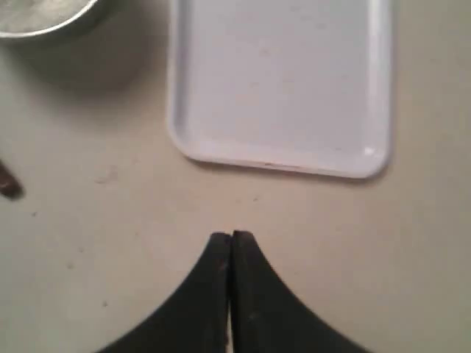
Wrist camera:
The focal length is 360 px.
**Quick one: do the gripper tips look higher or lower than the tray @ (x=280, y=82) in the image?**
lower

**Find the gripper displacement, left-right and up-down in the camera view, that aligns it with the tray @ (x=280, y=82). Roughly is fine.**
right by 4 cm; up by 2 cm

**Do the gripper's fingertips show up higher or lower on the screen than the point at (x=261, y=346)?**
higher

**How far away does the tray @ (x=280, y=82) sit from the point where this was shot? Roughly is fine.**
roughly 33 cm

